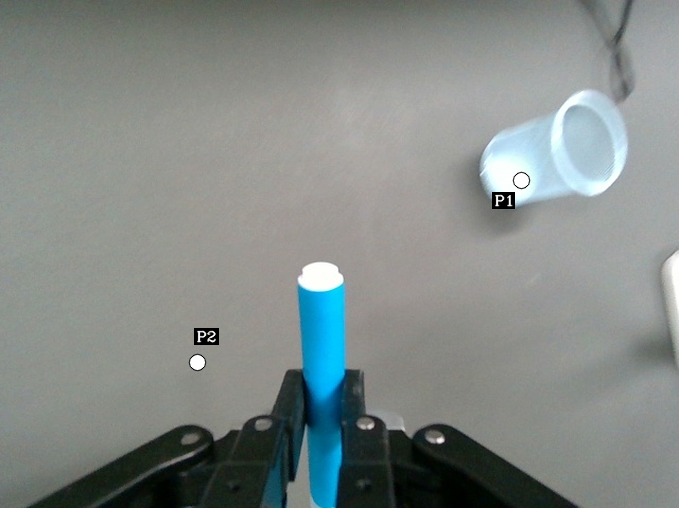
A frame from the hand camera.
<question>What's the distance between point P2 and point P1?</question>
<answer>Estimated: 349 mm.</answer>
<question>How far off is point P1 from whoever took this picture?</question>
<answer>Around 411 mm.</answer>
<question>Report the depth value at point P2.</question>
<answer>Estimated at 336 mm.</answer>
